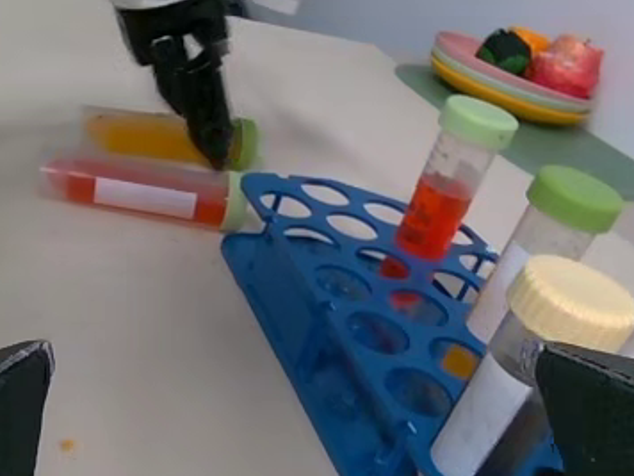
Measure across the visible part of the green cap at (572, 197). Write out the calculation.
Actual size: about 3.6 cm
Endpoints: (534, 178), (615, 219)
Size in pixels = sqrt((615 - 534)^2 + (219 - 178)^2) = 91 px
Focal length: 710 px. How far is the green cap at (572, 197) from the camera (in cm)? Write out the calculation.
Depth = focal length * actual size / size in pixels = 710 * 3.6 / 91 = 28.1 cm
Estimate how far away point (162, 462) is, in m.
0.262
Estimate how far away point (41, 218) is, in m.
0.377
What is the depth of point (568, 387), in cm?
9.3
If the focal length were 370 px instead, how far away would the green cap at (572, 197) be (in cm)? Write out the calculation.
Depth = focal length * actual size / size in pixels = 370 * 3.6 / 91 = 14.6 cm
